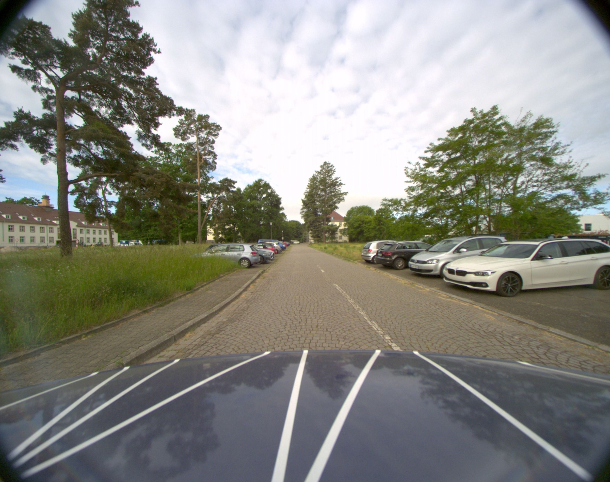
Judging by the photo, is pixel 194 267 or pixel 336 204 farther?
pixel 336 204

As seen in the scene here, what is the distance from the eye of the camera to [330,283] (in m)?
8.23

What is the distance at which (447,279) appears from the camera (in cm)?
668

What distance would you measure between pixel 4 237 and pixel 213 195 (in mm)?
75927

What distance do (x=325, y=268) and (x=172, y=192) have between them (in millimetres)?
10488

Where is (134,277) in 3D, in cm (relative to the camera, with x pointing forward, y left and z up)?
(538, 433, -86)

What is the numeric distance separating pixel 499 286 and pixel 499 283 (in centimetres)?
7

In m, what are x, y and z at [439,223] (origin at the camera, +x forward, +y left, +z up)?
(15.18, -9.45, 1.37)

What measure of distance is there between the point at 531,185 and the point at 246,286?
2252 cm

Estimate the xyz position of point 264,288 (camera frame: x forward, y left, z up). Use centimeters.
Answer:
(796, 156, -166)

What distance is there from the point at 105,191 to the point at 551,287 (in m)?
71.7

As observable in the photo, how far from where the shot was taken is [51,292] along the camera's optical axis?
4.08 meters

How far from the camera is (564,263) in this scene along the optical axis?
226 inches

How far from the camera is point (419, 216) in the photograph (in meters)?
16.3

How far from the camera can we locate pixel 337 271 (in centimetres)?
1150

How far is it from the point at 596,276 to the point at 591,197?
11442 millimetres

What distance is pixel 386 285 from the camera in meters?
7.89

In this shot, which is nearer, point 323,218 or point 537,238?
point 537,238

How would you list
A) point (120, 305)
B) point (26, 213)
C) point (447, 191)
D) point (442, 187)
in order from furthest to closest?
point (26, 213) → point (447, 191) → point (442, 187) → point (120, 305)

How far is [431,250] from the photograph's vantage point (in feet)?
31.5

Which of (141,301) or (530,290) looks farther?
(530,290)

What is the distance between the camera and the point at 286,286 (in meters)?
8.05

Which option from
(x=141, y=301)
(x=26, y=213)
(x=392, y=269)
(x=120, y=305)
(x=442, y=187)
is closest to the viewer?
(x=120, y=305)
